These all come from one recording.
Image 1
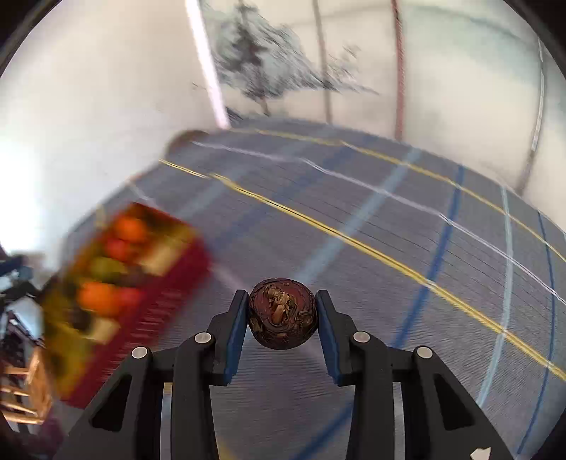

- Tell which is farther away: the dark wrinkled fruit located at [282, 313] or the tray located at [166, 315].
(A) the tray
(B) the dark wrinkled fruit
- (A)
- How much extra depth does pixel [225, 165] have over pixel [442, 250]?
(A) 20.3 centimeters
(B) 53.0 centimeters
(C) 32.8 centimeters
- (A)
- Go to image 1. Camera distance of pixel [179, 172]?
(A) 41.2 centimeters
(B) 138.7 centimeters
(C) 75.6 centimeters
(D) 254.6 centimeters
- (A)
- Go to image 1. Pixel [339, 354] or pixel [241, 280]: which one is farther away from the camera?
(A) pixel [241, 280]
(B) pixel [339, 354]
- (A)
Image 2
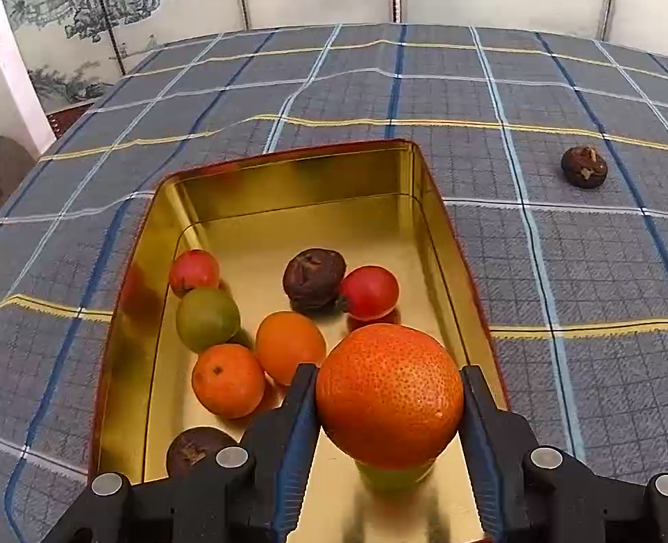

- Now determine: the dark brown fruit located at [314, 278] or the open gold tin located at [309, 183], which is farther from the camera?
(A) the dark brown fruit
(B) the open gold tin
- (B)
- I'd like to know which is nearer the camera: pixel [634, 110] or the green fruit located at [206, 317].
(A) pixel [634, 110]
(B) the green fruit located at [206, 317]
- (B)
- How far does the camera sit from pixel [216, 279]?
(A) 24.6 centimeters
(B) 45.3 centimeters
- (A)
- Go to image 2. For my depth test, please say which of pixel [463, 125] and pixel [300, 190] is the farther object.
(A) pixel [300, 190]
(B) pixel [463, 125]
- (B)
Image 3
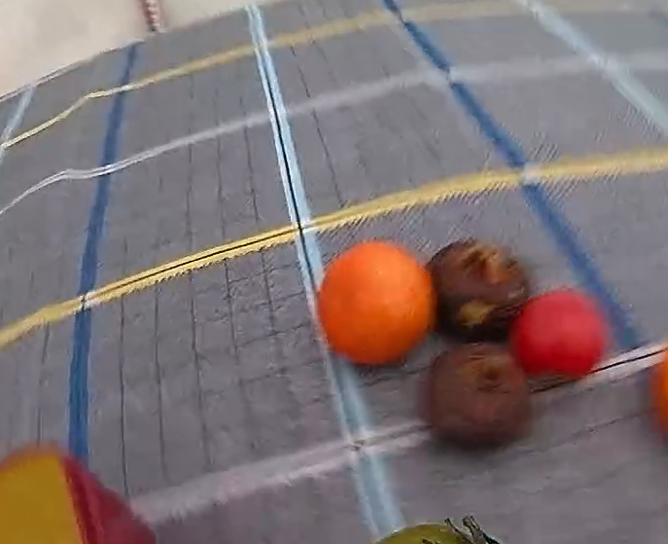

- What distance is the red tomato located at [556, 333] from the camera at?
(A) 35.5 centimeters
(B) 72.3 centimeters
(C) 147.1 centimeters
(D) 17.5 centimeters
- (D)
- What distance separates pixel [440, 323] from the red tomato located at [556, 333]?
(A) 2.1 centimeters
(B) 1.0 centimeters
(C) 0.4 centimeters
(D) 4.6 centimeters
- (D)
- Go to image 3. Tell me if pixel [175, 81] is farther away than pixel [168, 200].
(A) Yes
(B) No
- (A)
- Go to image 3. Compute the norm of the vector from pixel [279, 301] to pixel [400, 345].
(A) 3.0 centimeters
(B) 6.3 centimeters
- (B)
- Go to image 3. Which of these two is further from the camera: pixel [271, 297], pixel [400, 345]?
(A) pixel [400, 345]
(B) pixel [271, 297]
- (B)
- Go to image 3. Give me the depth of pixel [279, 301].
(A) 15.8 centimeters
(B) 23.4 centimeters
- (B)
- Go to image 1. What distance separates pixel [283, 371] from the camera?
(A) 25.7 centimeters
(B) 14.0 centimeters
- (B)
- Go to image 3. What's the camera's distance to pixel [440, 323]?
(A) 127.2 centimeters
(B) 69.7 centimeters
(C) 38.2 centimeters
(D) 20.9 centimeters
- (D)
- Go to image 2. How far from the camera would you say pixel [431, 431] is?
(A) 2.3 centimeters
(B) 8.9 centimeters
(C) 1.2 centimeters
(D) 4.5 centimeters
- (B)
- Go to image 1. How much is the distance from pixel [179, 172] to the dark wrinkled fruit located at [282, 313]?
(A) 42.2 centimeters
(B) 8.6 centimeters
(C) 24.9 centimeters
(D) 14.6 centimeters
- (A)
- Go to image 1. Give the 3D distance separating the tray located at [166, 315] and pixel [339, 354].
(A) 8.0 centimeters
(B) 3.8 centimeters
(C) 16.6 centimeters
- (C)
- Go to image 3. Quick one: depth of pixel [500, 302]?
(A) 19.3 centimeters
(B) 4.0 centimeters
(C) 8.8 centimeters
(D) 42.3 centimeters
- (A)
